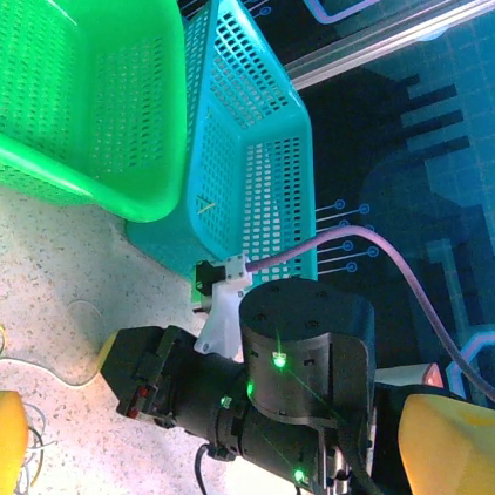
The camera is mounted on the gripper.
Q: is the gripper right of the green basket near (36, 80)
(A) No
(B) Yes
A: B
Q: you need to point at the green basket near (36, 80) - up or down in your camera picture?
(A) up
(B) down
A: A
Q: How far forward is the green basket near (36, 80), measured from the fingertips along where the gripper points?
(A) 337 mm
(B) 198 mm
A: A
